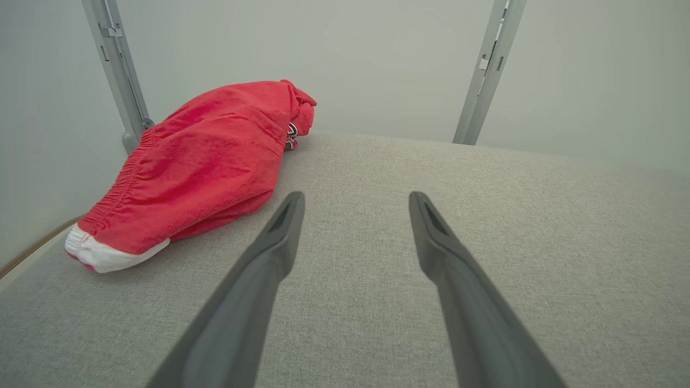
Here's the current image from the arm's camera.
Query: How far is the gathered elastic waistband at <121, 189> from me, looking through this camera? Reply in plain English.
Result: In this image, the depth of the gathered elastic waistband at <121, 189> is roughly 23 cm.
Query: How far is the spot at <185, 33> from me, looking through this camera? Reply in plain English.
Result: In this image, the depth of the spot at <185, 33> is roughly 69 cm.
Query: How far is the spot at <608, 215> from me, looking through this camera? Reply in plain English.
Result: In this image, the depth of the spot at <608, 215> is roughly 32 cm.
Query: How far is the spot at <613, 109> from me, looking through this camera? Reply in plain English.
Result: In this image, the depth of the spot at <613, 109> is roughly 72 cm.
Query: How far is the spot at <611, 230> from me, looking through this camera? Reply in plain English.
Result: In this image, the depth of the spot at <611, 230> is roughly 30 cm.
Query: How far is the spot at <90, 331> from me, looking through this camera? Reply in plain English.
Result: In this image, the depth of the spot at <90, 331> is roughly 18 cm.
Query: So how much further back is the spot at <623, 26> than the spot at <508, 202>, then? Reply in plain English.
Result: The depth gap between the spot at <508, 202> and the farther spot at <623, 26> is 28 cm.
